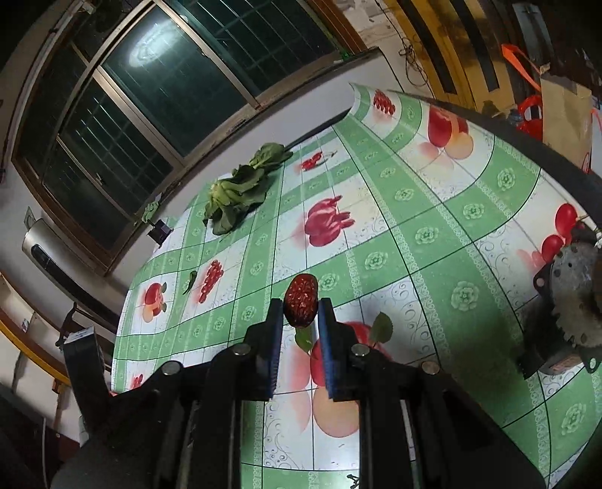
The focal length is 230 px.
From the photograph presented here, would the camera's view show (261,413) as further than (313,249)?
No

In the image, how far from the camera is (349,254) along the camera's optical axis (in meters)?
0.22

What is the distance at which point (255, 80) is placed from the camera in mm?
1124

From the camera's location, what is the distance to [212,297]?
0.32 meters

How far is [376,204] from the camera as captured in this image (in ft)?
0.81

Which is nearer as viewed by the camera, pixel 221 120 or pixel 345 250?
pixel 345 250

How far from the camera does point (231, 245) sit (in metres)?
0.39

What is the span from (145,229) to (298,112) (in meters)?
1.31

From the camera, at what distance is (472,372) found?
3.70 inches

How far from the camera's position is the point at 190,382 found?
6.7 cm

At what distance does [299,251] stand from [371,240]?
0.294ft

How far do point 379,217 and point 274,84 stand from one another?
1349 millimetres

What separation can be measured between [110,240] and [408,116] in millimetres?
2281

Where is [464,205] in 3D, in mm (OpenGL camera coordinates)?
(152, 39, -170)

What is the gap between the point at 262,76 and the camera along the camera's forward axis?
1114mm

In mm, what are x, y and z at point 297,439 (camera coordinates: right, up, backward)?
(-1, -141, -128)

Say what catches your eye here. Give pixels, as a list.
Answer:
- window (158, 98)

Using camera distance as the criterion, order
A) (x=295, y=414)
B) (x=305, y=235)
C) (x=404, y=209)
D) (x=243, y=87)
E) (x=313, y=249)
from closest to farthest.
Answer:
(x=295, y=414) → (x=404, y=209) → (x=313, y=249) → (x=305, y=235) → (x=243, y=87)
